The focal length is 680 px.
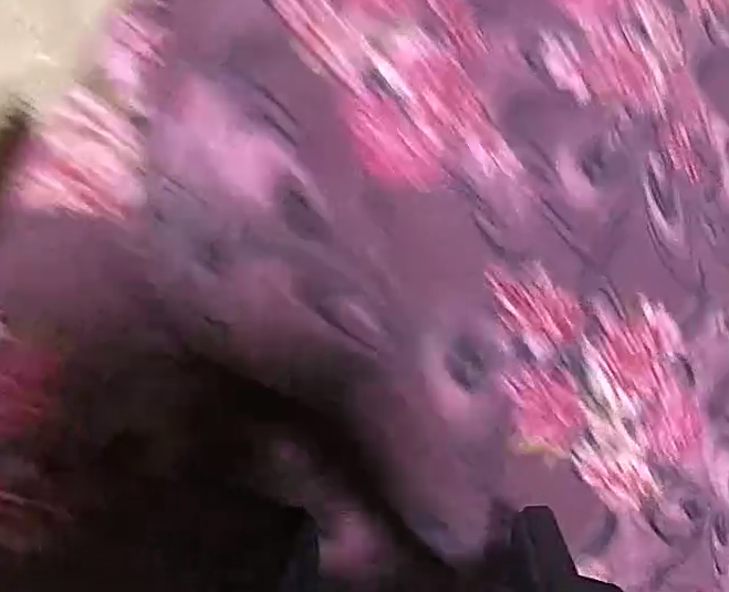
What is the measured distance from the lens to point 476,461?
0.134 m

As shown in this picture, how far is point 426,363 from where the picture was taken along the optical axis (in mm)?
134

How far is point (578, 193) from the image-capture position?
15.9 cm

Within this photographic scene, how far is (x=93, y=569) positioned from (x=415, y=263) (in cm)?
8.5

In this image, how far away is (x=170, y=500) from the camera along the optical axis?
11.7 centimetres

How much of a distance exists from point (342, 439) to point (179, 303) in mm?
40

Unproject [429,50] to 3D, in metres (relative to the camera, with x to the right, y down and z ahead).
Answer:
(0.014, -0.055, 0.146)

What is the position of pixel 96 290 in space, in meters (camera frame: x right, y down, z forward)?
(-0.046, -0.002, 0.112)

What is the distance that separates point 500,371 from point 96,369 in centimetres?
8.0

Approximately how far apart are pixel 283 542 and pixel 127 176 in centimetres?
6.9

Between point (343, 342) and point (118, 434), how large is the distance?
0.149 ft

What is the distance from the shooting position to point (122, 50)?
0.407 ft

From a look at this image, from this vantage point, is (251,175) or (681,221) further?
(681,221)

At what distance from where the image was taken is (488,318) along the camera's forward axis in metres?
0.142

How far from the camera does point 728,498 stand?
0.169 m

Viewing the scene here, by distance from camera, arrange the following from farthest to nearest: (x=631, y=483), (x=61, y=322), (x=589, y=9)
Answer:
(x=589, y=9) > (x=631, y=483) > (x=61, y=322)

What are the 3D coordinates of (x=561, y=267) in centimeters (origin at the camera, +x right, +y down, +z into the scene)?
(4.5, -0.7, 15.3)

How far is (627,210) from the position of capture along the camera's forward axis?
167 mm

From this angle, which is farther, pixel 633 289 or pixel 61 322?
pixel 633 289

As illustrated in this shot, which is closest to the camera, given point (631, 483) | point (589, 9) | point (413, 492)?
point (413, 492)

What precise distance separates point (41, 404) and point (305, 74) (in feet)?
0.260

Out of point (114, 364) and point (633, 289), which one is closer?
point (114, 364)

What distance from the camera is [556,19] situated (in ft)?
0.549
